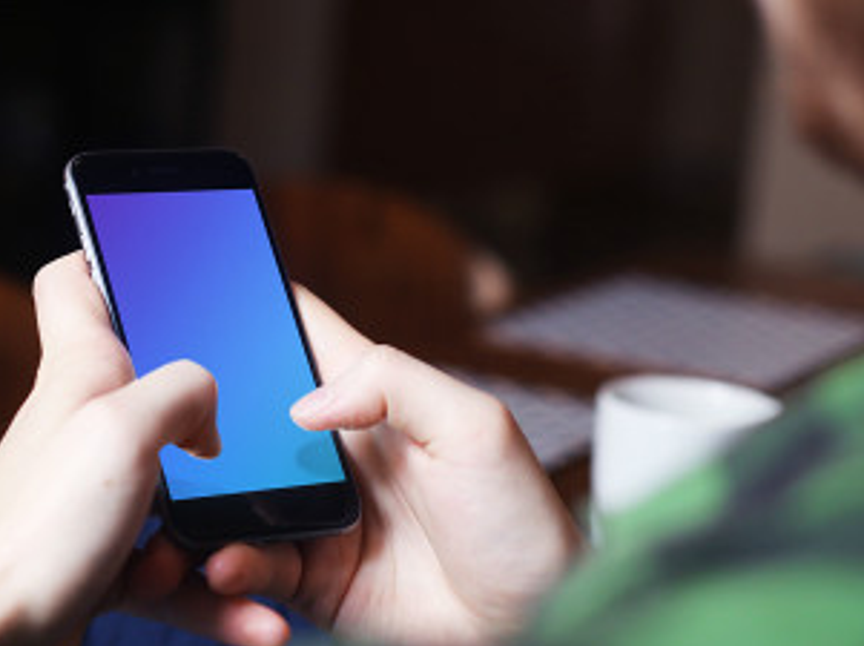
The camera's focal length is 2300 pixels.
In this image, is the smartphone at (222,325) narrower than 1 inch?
no
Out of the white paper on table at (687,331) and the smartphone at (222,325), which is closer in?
smartphone
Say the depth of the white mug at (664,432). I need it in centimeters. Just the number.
93.8
